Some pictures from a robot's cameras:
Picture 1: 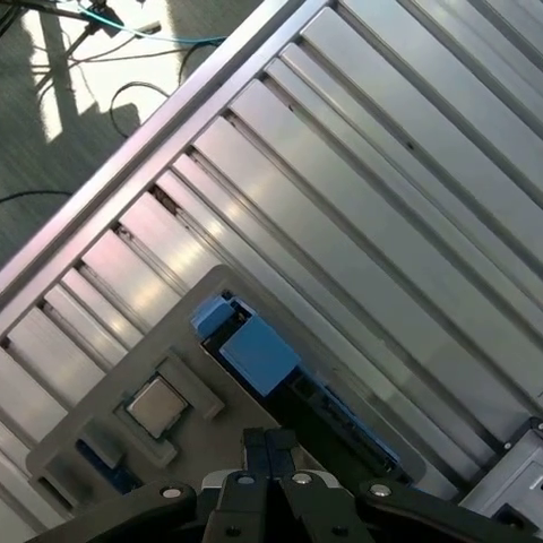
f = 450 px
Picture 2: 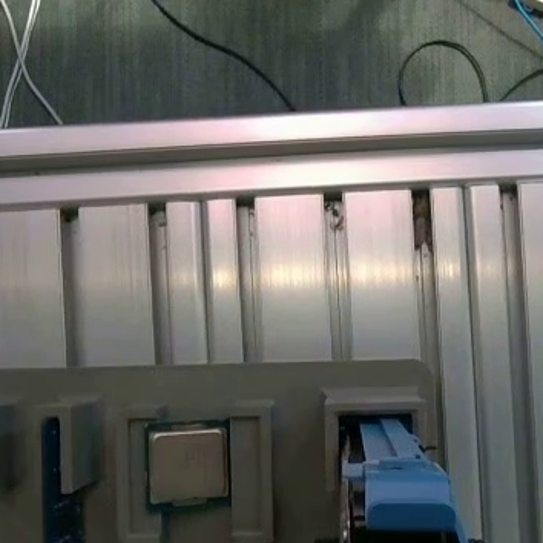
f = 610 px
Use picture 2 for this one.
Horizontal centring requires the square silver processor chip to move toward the right.
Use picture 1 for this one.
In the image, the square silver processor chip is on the left.
